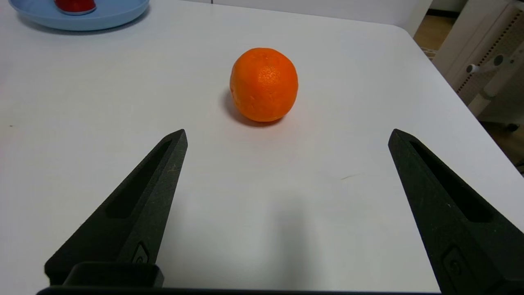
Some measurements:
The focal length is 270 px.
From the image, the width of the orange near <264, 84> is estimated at 7.0 cm.
